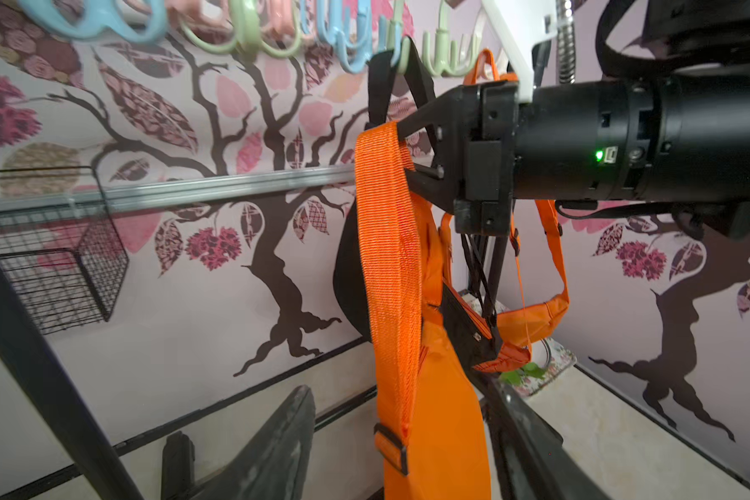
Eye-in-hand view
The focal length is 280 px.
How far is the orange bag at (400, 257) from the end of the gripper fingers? Roughly 88 millimeters
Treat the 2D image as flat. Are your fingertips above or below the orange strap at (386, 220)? Below
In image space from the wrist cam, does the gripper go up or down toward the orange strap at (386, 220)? Up
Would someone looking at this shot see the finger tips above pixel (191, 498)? Yes
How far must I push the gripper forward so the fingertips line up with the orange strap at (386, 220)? Roughly 101 millimeters
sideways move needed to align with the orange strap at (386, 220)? Left 6 millimeters
